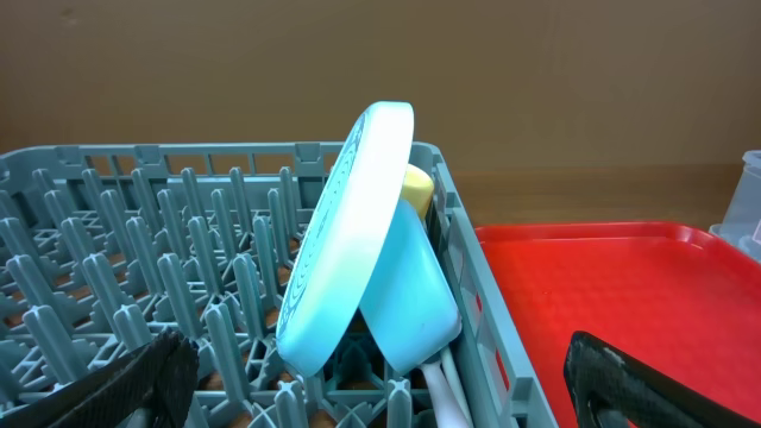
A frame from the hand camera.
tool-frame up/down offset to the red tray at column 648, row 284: down: 15.4 cm
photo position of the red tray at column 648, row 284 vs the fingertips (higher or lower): higher
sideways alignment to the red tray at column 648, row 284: right: 26.4 cm
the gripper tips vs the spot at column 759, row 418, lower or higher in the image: higher
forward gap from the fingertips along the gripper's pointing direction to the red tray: 23.8 cm
